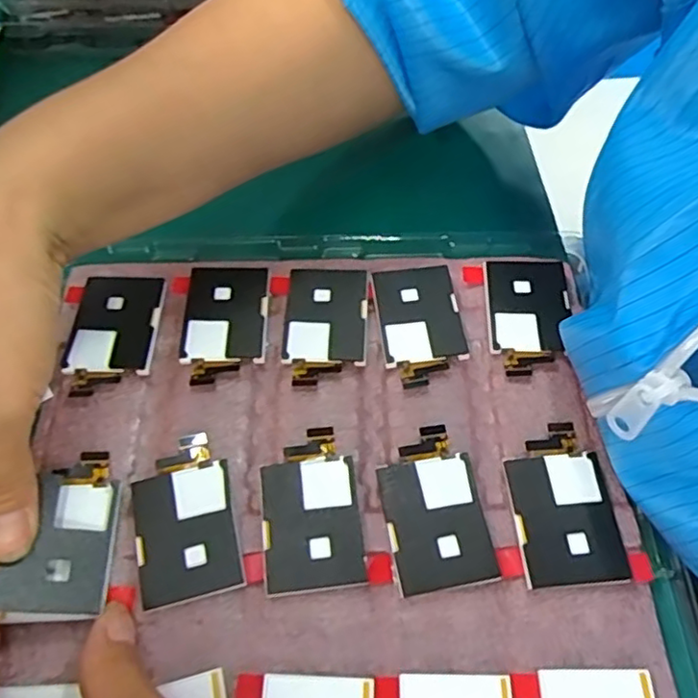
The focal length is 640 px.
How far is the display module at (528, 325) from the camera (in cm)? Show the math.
Edge pixels: (527, 261), (527, 376)
True span ≈ 5.0 cm
Apparent span = 376 - 261 = 115 px
Distance from the camera = focal length * true span / apparent span = 640 * 5.0 / 115 = 27.8 cm
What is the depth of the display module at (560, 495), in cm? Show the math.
Edge pixels: (549, 423), (585, 584)
True span ≈ 6.0 cm
Apparent span = sqrt((585 - 549)^2 + (584 - 423)^2) = 165 px
Distance from the camera = focal length * true span / apparent span = 640 * 6.0 / 165 = 23.3 cm
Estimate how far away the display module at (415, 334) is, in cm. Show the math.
Edge pixels: (407, 269), (427, 384)
True span ≈ 5.0 cm
Apparent span = sqrt((427 - 407)^2 + (384 - 269)^2) = 117 px
Distance from the camera = focal length * true span / apparent span = 640 * 5.0 / 117 = 27.4 cm
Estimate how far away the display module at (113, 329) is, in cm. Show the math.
Edge pixels: (114, 277), (88, 395)
True span ≈ 5.1 cm
Apparent span = sqrt((114 - 88)^2 + (395 - 277)^2) = 121 px
Distance from the camera = focal length * true span / apparent span = 640 * 5.1 / 121 = 27.0 cm
